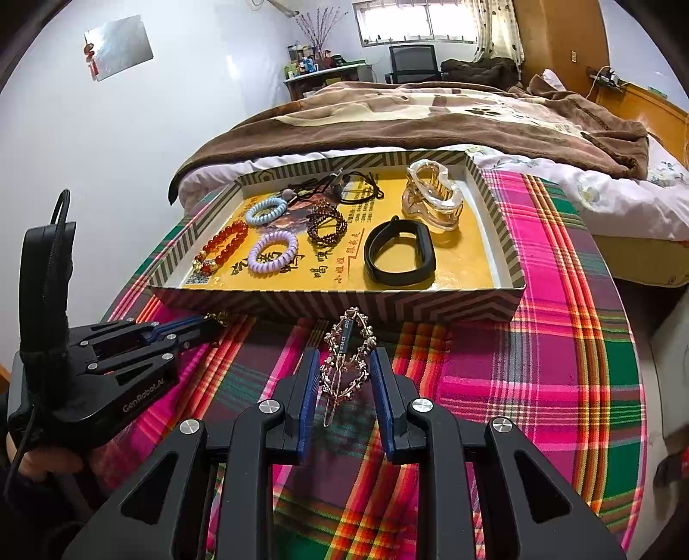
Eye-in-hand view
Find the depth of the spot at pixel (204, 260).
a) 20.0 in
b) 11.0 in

b

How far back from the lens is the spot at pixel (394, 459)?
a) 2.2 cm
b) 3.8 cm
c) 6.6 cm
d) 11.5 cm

c

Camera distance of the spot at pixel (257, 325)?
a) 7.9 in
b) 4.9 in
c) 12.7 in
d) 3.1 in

a

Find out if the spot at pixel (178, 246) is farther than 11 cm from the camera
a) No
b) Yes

b

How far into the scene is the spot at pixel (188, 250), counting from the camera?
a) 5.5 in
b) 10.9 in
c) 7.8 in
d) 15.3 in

b

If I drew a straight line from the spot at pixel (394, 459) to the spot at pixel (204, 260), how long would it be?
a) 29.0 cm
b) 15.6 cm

a

